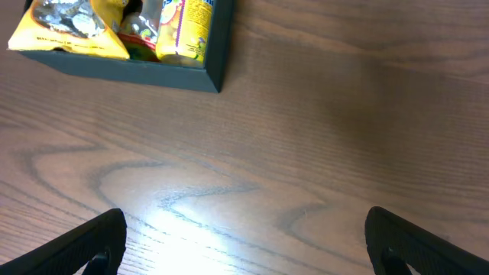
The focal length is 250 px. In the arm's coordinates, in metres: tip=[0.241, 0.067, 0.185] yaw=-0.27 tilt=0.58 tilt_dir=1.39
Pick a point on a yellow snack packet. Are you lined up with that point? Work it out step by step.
Yellow snack packet: pixel (70, 25)
Spot straight below the gripper: (252, 192)
Gap right in the image ≈ -0.176 m
Gap up in the image ≈ 0.164 m
Image right, in the arm's axes = (cos(yaw), sin(yaw)) = (cos(-0.27), sin(-0.27)) = (0.964, -0.267)
Image up, in the arm's axes = (-sin(yaw), cos(yaw)) = (0.267, 0.964)
Move = gap right * image right + gap up * image up = -0.176 * (0.964, -0.267) + 0.164 * (0.267, 0.964) = (-0.126, 0.205) m
Goal = tip + move = (0.241, 0.067) + (-0.126, 0.205) = (0.115, 0.272) m
Length of the move = sqrt((-0.126)^2 + 0.205^2) = 0.241 m
Lined up (within 0.02 m)? 0.241 >= 0.02, so no
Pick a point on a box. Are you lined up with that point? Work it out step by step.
Box: pixel (130, 71)
Spot straight below the gripper: (252, 192)
Gap right in the image ≈ -0.129 m
Gap up in the image ≈ 0.128 m
Image right, in the arm's axes = (cos(yaw), sin(yaw)) = (cos(-0.27), sin(-0.27)) = (0.964, -0.267)
Image up, in the arm's axes = (-sin(yaw), cos(yaw)) = (0.267, 0.964)
Move = gap right * image right + gap up * image up = -0.129 * (0.964, -0.267) + 0.128 * (0.267, 0.964) = (-0.090, 0.158) m
Goal = tip + move = (0.241, 0.067) + (-0.090, 0.158) = (0.151, 0.225) m
Length of the move = sqrt((-0.090)^2 + 0.158^2) = 0.182 m
Lined up (within 0.02 m)? 0.182 >= 0.02, so no
